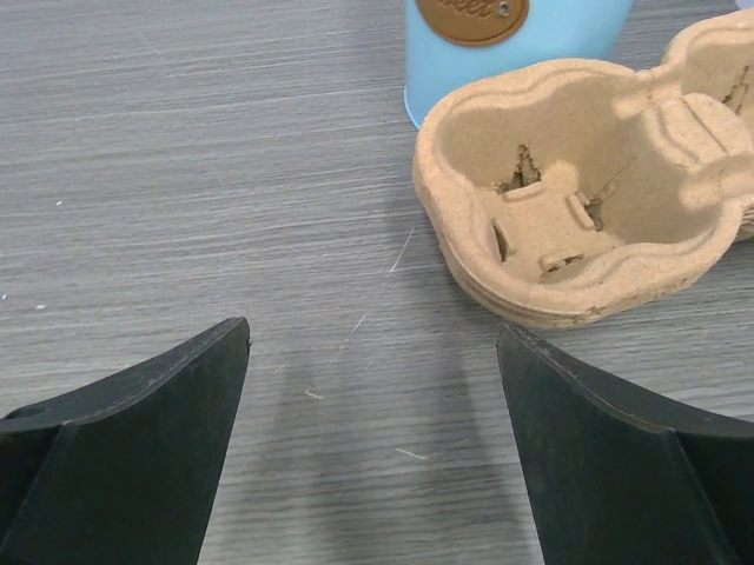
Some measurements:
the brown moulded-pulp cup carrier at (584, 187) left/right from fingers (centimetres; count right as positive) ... 9.5
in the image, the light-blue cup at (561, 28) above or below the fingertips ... above
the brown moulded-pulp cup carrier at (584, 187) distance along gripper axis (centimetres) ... 8.3
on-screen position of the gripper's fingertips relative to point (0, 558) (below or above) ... above
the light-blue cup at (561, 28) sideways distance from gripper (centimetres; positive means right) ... 7.5
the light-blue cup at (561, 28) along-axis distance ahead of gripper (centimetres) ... 11.2
